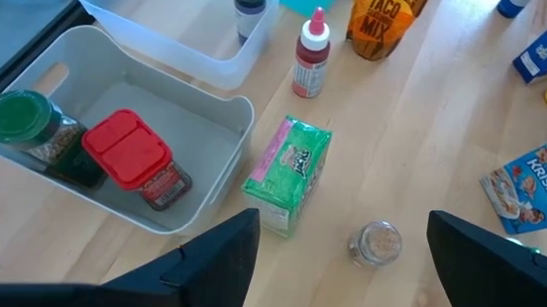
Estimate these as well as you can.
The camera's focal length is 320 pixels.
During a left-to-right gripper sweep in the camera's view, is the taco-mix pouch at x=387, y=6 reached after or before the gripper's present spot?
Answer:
after
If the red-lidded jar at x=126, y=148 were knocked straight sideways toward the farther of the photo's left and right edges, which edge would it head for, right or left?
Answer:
right
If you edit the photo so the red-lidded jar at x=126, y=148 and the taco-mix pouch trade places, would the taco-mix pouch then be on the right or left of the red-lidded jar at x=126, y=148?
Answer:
left
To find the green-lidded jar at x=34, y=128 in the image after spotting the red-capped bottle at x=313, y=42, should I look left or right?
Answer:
left
